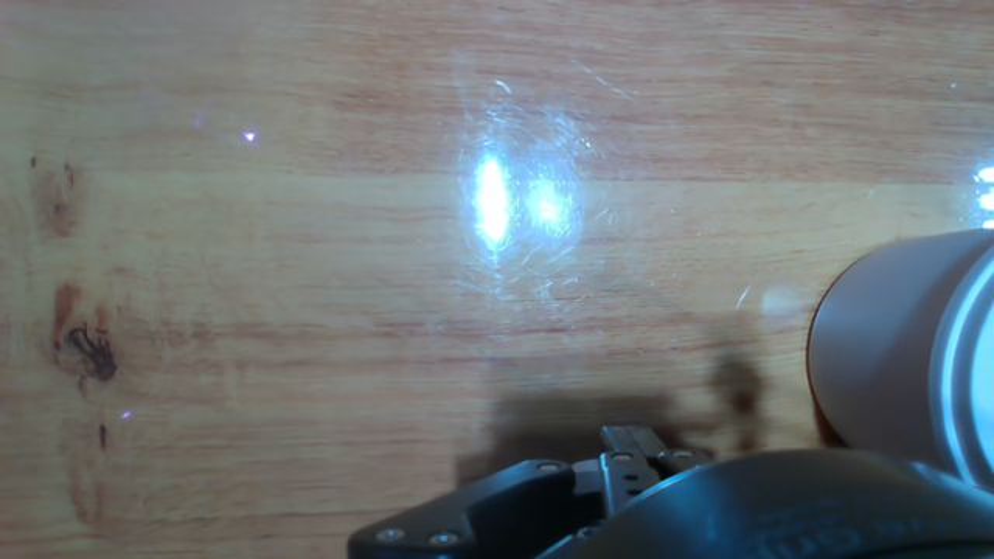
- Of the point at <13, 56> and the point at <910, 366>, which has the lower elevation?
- The point at <13, 56>
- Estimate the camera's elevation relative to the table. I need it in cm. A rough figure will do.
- 39 cm
